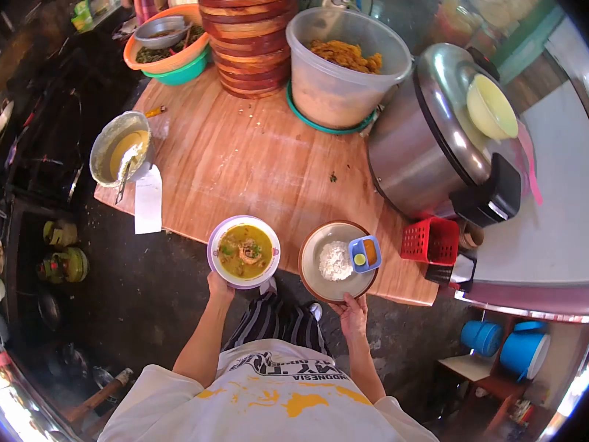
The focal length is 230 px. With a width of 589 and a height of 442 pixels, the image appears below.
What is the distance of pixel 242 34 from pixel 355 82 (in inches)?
11.04

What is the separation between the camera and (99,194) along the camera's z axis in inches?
21.81

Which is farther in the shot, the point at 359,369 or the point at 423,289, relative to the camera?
the point at 423,289

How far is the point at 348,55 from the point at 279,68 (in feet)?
0.647

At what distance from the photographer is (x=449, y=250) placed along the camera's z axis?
51.3cm

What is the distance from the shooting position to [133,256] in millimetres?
1254

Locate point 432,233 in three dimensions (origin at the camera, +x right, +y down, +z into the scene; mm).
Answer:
(420, 40, 595)

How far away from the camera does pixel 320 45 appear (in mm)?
512

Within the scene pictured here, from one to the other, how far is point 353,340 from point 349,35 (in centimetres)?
83.9

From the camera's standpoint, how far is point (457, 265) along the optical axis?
1.636 feet

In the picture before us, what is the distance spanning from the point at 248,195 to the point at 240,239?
0.433ft

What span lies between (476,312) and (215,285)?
214.3 centimetres

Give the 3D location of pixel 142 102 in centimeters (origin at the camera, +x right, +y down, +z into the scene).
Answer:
(-54.2, -42.4, 59.7)

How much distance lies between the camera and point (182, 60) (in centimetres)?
47.5

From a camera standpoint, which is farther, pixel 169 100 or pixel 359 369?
pixel 169 100

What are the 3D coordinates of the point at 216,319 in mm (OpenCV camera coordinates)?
(-163, 209, 428)

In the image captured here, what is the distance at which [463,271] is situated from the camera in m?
0.485

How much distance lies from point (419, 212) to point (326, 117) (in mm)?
353

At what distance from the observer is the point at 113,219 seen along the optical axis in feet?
4.280

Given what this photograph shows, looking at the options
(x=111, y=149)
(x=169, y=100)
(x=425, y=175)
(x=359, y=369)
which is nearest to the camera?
(x=359, y=369)

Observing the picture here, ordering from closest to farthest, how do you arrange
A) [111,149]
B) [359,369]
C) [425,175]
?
[359,369] < [425,175] < [111,149]

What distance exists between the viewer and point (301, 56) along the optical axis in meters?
0.382

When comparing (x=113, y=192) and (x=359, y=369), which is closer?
(x=359, y=369)
